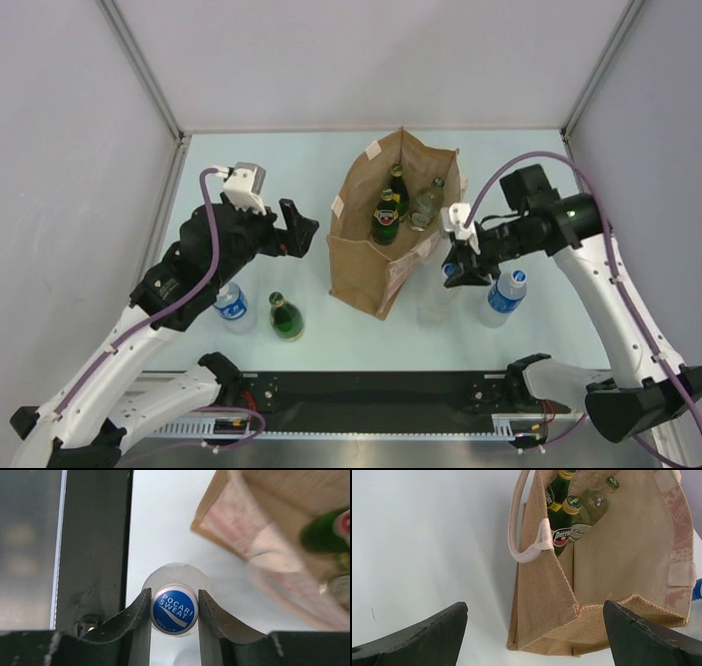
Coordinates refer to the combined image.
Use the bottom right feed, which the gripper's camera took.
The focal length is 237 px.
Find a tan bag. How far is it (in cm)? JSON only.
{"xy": [626, 570], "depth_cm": 42.1}
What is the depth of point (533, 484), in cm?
28.9
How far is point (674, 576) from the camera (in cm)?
30.9
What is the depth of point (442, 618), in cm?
11.4
